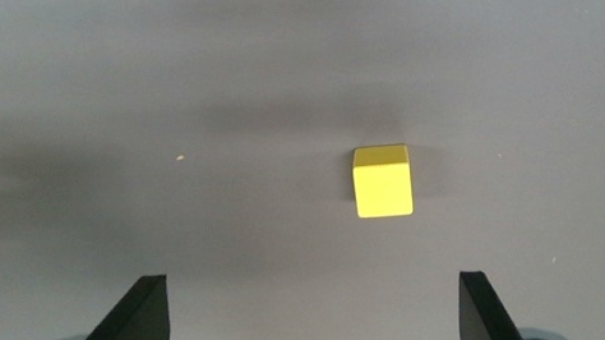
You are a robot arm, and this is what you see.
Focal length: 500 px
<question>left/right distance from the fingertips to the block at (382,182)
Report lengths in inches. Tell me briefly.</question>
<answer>Should be 2 inches right.</answer>
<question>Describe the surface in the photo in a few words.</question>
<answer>A plain grey surface</answer>
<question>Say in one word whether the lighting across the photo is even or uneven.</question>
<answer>Uneven</answer>
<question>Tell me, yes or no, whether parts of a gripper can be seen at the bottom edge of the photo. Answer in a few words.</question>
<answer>Yes, two dark fingers.</answer>
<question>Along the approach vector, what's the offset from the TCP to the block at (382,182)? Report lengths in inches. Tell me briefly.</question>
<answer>About 11 inches.</answer>
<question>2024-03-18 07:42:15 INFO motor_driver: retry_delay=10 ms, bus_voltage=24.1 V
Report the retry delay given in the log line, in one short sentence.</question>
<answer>The retry delay is 10 ms.</answer>
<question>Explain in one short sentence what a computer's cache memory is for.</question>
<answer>Cache memory keeps frequently used data close to the processor so it can be reached quickly.</answer>
